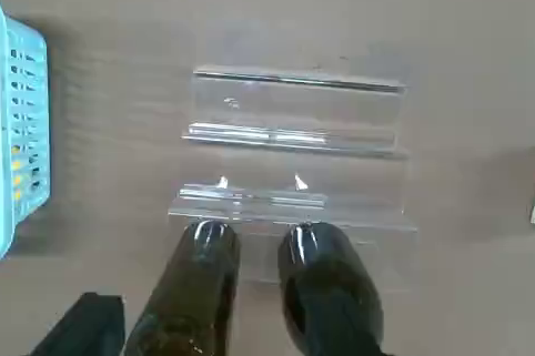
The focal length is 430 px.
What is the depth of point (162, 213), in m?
0.642
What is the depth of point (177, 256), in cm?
40.8
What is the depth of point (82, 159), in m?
0.631
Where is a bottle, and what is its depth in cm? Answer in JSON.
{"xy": [177, 345], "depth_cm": 28.1}
